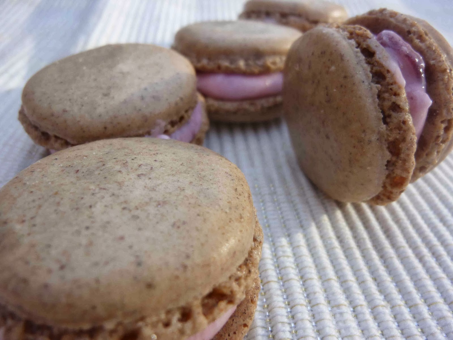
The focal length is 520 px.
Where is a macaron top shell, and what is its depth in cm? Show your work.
Location: (347, 116)
Endpoints: (318, 27), (375, 201)
Span in pixels = sqrt((375 - 318)^2 + (201 - 27)^2) = 183 px
True span ≈ 4.1 cm
Depth = focal length * true span / span in pixels = 520 * 4.1 / 183 = 11.7 cm
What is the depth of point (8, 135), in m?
0.148
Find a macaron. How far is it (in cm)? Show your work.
Location: (113, 98)
Endpoints: (22, 103), (196, 92)
Span in pixels = sqrt((196 - 22)^2 + (103 - 92)^2) = 174 px
True span ≈ 4.4 cm
Depth = focal length * true span / span in pixels = 520 * 4.4 / 174 = 13.1 cm
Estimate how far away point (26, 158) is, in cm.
14.2
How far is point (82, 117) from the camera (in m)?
0.123
